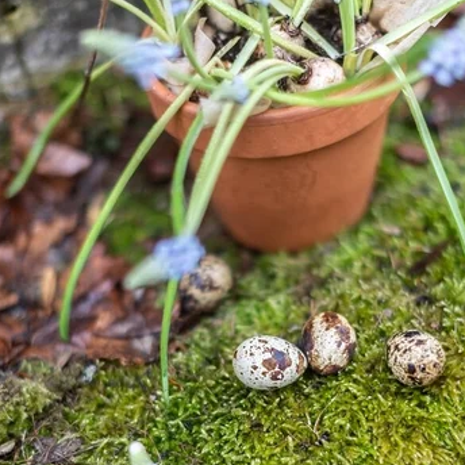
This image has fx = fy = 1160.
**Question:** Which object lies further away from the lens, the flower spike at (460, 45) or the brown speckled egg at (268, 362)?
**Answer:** brown speckled egg

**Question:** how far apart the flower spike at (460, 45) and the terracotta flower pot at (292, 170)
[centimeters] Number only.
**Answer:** 14.4

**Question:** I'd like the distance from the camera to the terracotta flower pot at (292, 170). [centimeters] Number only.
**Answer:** 56.7

